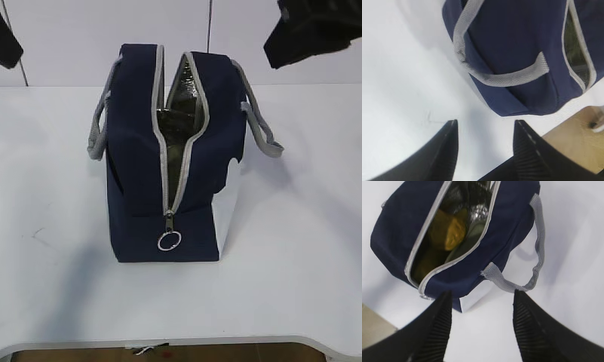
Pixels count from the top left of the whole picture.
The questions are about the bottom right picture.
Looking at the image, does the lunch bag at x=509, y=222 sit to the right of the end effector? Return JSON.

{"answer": true}

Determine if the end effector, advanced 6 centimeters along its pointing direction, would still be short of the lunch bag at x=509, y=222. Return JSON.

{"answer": true}

